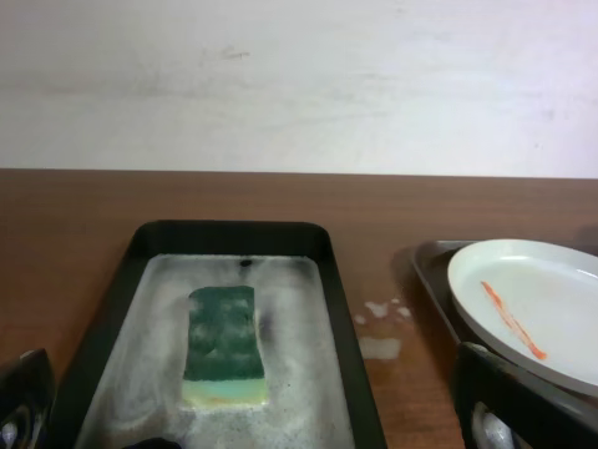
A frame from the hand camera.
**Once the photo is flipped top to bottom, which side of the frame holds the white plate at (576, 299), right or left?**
right

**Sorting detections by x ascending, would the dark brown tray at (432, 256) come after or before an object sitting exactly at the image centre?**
after

